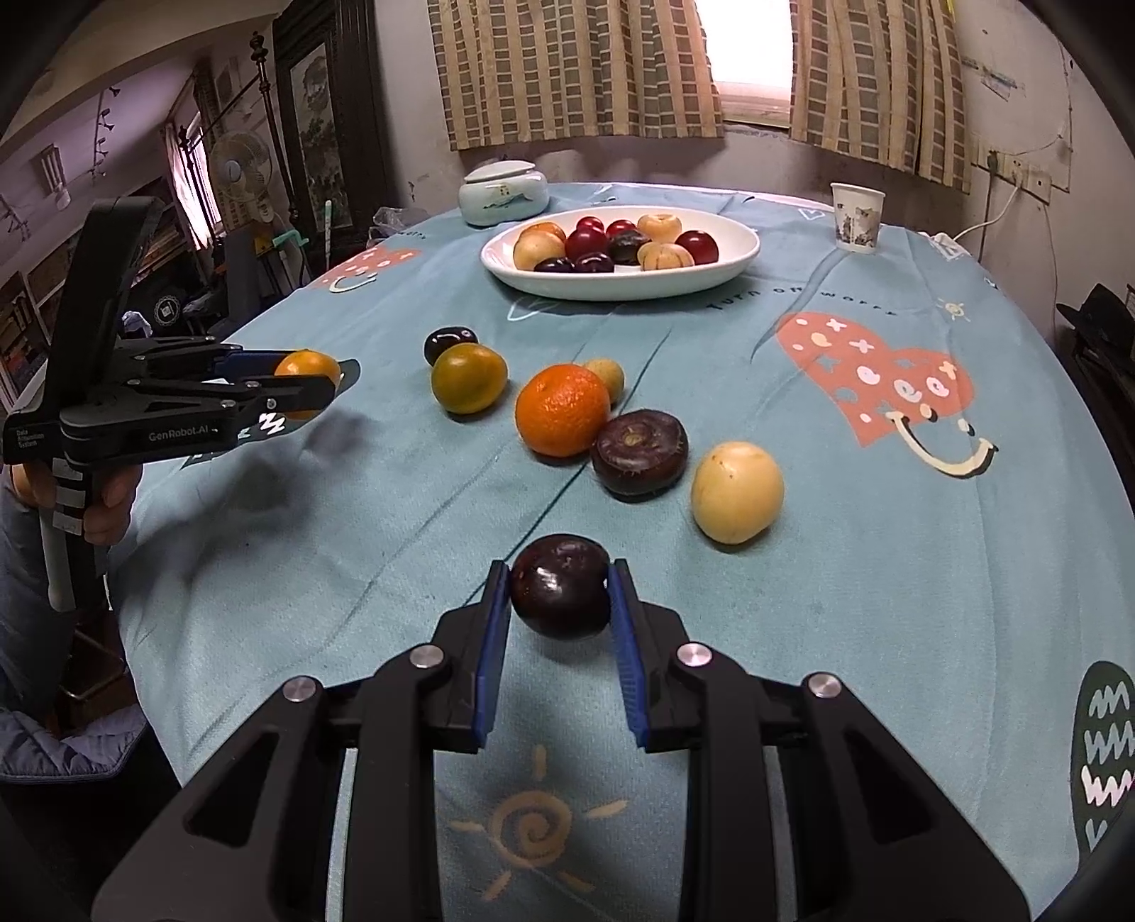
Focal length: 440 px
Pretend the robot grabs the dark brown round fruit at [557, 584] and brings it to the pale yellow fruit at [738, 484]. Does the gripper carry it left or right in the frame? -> right
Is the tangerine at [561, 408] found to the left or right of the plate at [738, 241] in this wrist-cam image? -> left
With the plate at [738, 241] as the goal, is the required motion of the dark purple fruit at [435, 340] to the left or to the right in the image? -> right
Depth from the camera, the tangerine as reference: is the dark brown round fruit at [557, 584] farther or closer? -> closer
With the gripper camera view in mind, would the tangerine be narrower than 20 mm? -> No.
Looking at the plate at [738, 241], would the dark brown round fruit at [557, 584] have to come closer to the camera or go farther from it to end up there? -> farther
